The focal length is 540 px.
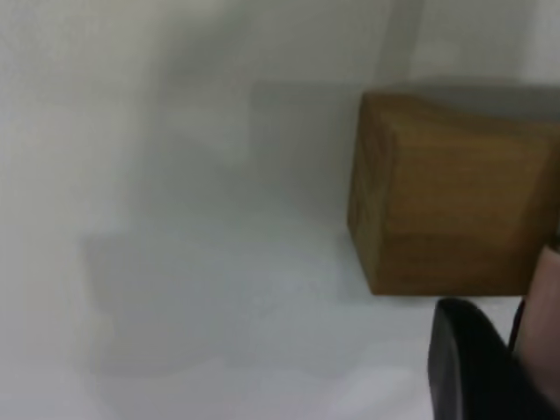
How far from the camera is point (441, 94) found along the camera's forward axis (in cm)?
12.4

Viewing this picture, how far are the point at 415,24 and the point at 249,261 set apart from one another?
7.1 cm

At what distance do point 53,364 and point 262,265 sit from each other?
0.07m

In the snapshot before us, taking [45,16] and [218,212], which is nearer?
[45,16]

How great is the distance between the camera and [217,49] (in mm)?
119

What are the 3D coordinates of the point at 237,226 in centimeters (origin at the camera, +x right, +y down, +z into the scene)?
(-1.1, 0.4, 13.9)

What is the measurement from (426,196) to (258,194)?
48 millimetres

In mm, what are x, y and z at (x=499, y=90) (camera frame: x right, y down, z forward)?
(50, -27, 123)

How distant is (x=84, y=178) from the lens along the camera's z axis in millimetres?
132

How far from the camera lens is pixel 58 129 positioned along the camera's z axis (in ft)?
0.41

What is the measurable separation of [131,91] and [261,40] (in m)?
0.03

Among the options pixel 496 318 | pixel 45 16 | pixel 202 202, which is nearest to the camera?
pixel 45 16

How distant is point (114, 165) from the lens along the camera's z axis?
13.1 centimetres

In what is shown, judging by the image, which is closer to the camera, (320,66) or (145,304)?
(320,66)

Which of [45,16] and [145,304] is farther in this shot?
[145,304]

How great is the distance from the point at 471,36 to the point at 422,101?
0.02 m

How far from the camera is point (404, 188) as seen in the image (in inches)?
3.87

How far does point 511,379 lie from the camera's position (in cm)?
8.9

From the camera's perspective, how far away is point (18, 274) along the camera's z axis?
143 mm

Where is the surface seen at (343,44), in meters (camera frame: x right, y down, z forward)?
(0.014, -0.036, 0.119)

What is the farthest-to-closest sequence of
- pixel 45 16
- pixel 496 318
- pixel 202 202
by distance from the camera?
pixel 496 318 > pixel 202 202 > pixel 45 16

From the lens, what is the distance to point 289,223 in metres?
0.14
